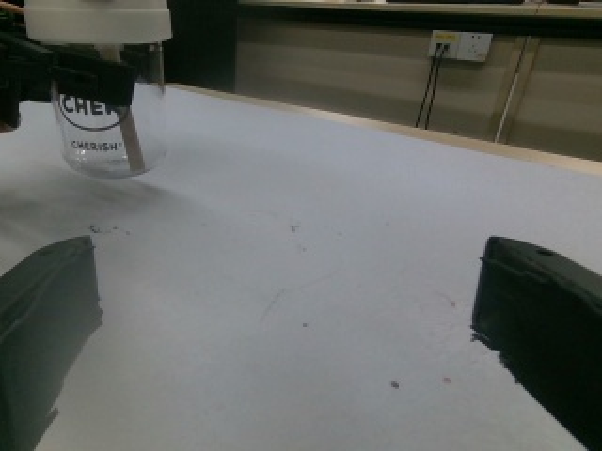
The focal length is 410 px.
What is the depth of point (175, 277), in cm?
22.6
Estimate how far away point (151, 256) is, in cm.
24.3
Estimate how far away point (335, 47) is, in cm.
145.7
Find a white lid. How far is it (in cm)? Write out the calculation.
Pixel: (64, 21)
Opposite edges: (27, 22), (170, 22)
Size in pixels = 170 - 27 = 143 px
Actual size ~ 7.7 cm
Distance = focal length * actual size / size in pixels = 410 * 7.7 / 143 = 22.1 cm
